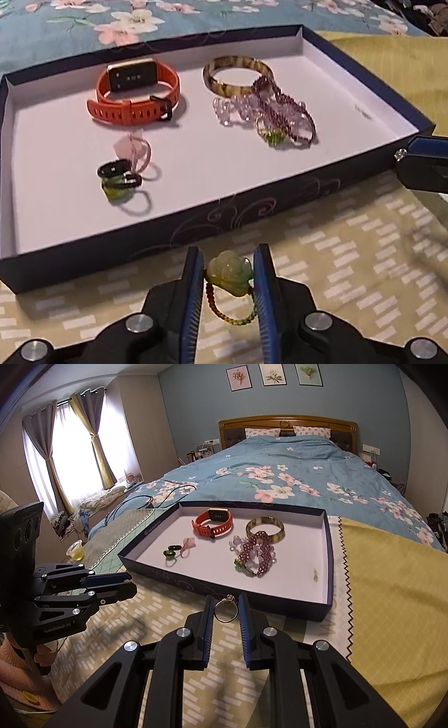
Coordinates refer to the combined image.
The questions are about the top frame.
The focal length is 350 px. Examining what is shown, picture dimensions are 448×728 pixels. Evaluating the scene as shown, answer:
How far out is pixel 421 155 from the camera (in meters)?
0.148

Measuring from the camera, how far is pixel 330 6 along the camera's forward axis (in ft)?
2.462

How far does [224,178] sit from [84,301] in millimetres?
111

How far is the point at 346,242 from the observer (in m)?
0.190

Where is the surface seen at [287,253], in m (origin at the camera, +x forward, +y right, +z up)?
(0.183, 0.034, -0.039)

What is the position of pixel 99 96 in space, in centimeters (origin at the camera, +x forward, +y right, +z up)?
(23.8, -9.2, 6.2)

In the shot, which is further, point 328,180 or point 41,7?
point 41,7

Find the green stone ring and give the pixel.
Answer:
[228,274]

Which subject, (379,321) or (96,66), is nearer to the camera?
(379,321)

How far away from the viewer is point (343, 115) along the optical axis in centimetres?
27.5

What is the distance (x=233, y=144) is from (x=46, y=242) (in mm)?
138

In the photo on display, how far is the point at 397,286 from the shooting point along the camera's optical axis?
6.69 inches

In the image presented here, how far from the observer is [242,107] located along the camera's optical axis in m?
0.262

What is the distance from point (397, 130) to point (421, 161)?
127 mm

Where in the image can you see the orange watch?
(137,95)

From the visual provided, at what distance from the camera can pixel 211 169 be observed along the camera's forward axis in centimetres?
22.2

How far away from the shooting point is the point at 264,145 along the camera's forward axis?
24.1cm

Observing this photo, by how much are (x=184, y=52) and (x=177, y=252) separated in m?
0.195
